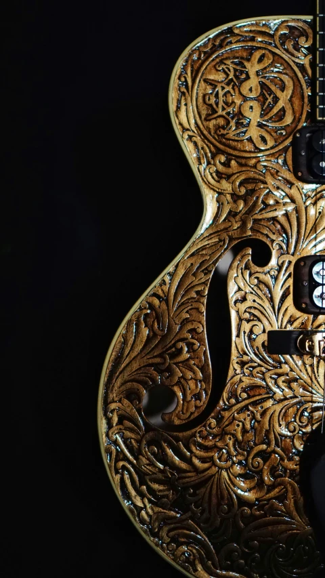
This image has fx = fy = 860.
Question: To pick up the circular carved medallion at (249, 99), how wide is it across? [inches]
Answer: 3.5 inches wide.

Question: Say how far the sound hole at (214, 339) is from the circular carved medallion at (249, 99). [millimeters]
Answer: ~188 millimeters

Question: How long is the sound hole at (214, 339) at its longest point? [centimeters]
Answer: Best guess, 16.2 centimeters.

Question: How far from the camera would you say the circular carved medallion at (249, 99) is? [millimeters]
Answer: The depth is 664 millimeters.

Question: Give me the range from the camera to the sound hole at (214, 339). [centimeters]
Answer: The depth is 66.4 centimeters.

